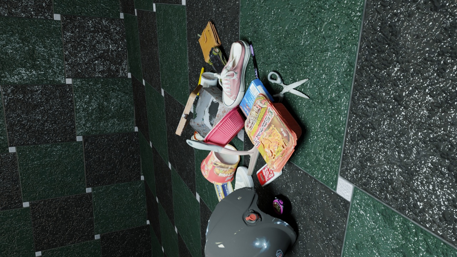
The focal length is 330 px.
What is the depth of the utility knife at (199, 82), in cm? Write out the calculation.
Opposite edges: (204, 67), (196, 98)
Real span across the line of sight: about 13.5 cm
Span in pixels = sqrt((204 - 196)^2 + (98 - 67)^2) = 32 px
Depth = focal length * real span / span in pixels = 330 * 13.5 / 32 = 139.2 cm
